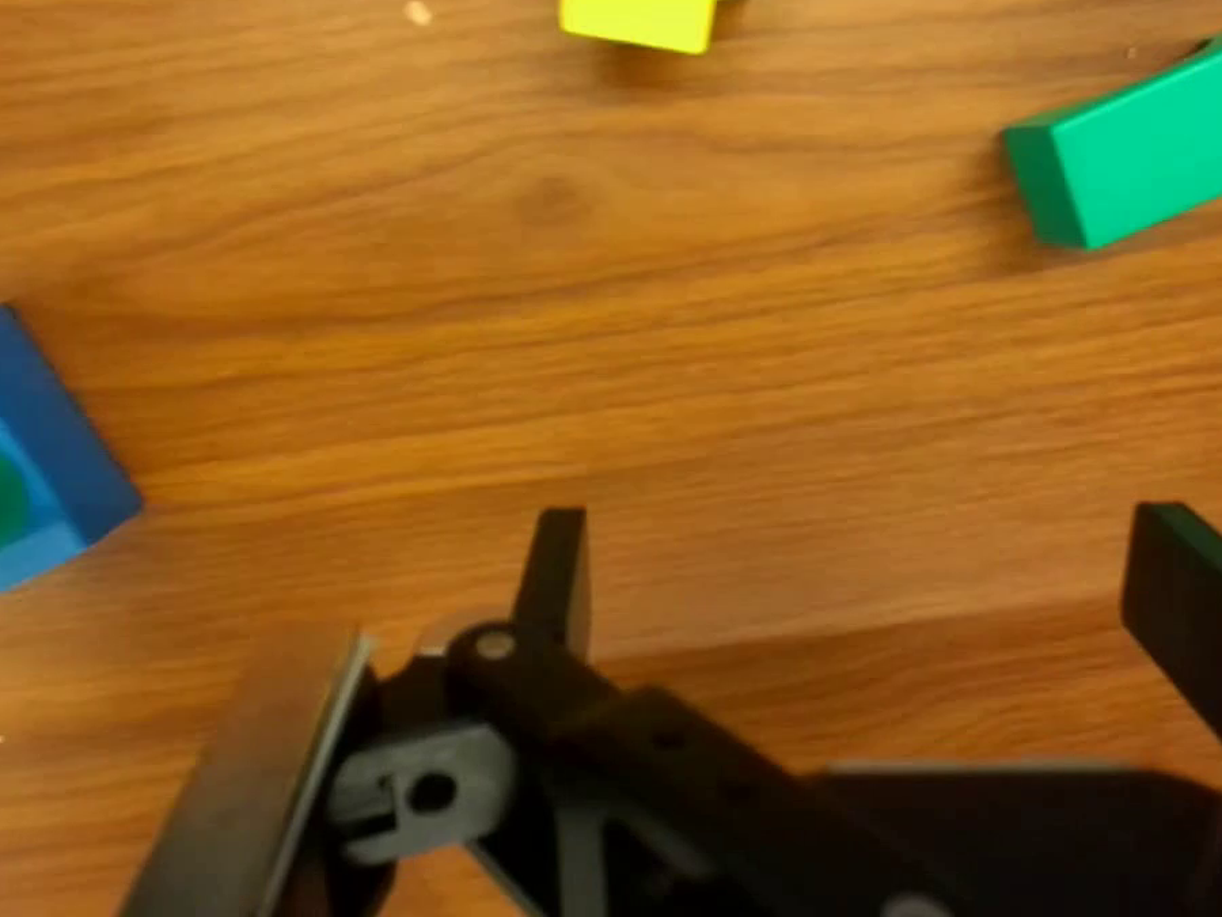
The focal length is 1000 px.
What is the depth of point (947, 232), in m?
0.249
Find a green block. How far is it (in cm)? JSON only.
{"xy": [1126, 158], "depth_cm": 21.4}
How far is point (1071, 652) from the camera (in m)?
0.282
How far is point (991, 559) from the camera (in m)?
0.273
